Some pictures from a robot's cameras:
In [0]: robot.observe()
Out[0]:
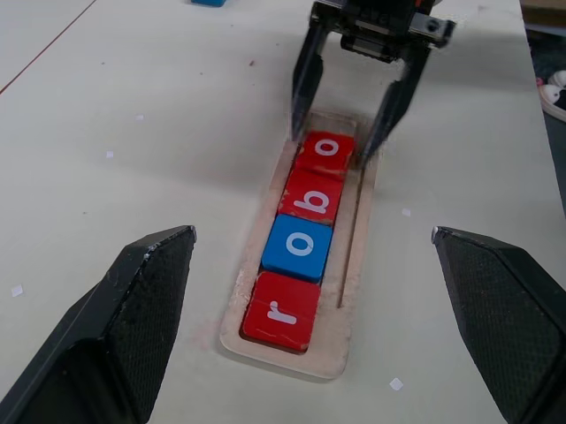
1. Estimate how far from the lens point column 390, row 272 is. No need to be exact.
19 cm
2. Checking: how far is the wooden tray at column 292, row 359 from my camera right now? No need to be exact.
16 cm
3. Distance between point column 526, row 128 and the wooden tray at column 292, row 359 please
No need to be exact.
24 cm
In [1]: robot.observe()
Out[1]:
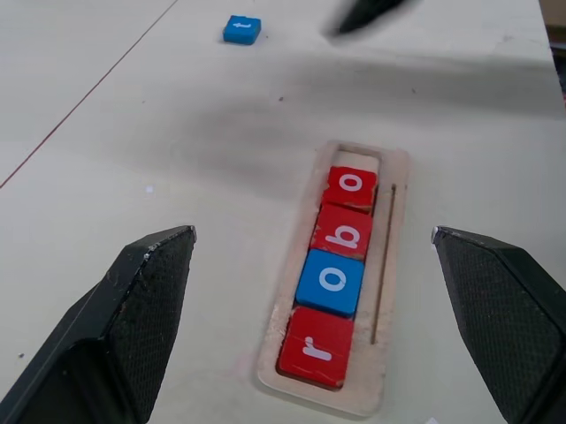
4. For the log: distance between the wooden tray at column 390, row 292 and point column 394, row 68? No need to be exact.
21 cm
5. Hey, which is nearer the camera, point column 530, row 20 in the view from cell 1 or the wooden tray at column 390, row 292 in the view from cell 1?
the wooden tray at column 390, row 292 in the view from cell 1
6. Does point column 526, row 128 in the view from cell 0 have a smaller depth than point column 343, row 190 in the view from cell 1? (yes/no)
no
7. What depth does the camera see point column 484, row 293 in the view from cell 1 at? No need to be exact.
8 cm
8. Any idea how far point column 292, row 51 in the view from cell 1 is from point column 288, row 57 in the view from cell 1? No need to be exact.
1 cm
